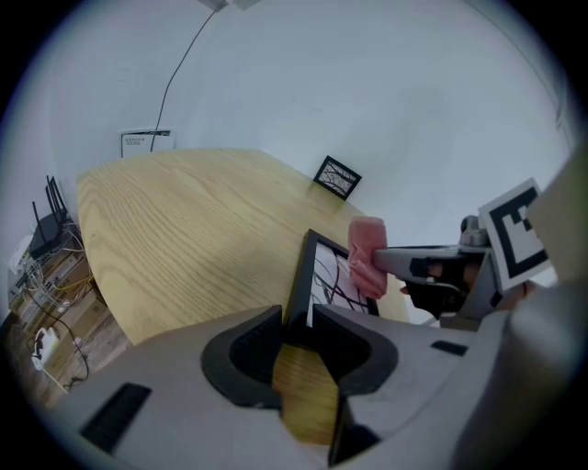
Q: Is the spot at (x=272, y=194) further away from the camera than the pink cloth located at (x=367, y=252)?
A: yep
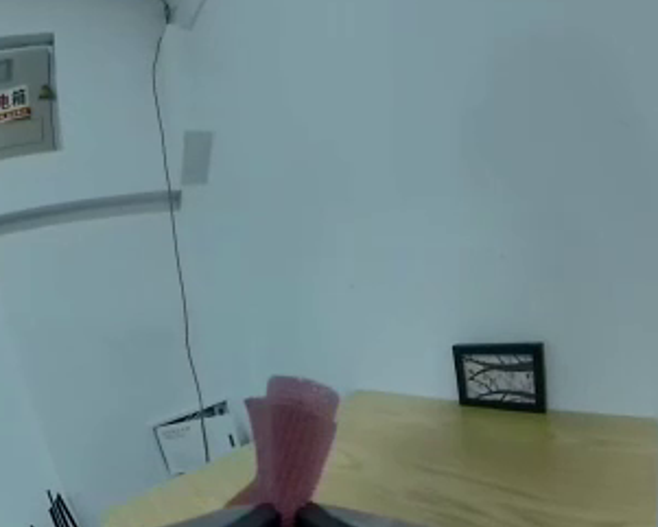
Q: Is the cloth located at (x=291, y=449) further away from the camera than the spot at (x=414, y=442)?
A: nope
